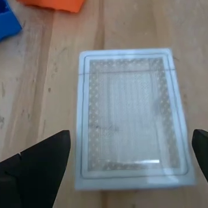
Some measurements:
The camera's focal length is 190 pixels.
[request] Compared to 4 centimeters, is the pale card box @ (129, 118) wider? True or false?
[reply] true
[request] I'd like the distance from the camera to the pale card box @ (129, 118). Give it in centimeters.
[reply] around 11.2 centimeters
